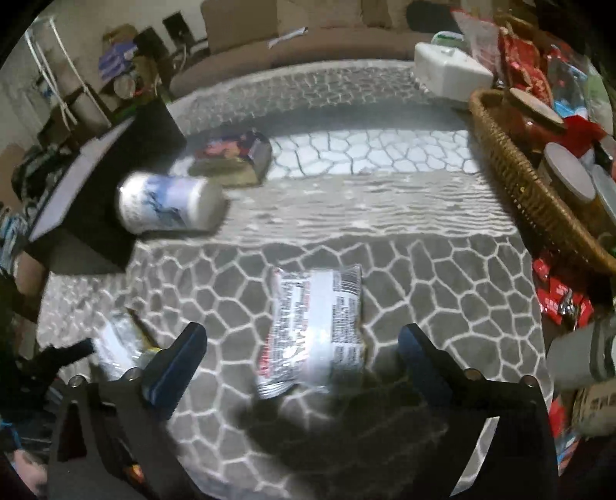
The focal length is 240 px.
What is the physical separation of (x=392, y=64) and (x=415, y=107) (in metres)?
0.28

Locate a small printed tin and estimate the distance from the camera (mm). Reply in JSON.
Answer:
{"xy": [239, 158], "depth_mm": 233}

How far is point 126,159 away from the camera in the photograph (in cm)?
23.9

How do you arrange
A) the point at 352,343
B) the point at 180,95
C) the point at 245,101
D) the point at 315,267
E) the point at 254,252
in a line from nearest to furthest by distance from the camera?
the point at 352,343, the point at 315,267, the point at 254,252, the point at 245,101, the point at 180,95

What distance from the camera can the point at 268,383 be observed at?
0.14 metres

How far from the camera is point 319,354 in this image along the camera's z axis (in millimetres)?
131

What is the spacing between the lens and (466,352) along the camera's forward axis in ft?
0.46

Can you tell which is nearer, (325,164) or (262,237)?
(262,237)

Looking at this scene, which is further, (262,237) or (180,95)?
(180,95)

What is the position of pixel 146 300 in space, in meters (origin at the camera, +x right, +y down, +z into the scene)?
(-0.177, 0.052, 0.220)

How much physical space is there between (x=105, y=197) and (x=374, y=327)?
328 millimetres

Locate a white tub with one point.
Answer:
(451, 73)

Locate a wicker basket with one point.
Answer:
[531,192]

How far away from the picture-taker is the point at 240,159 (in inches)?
9.18

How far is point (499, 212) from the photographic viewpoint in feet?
0.61

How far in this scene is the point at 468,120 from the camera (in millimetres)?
270

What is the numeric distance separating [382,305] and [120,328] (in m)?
0.24

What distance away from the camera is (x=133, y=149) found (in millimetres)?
249

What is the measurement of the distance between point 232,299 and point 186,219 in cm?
9.4

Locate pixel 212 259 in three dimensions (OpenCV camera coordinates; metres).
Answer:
(-0.092, 0.004, 0.229)
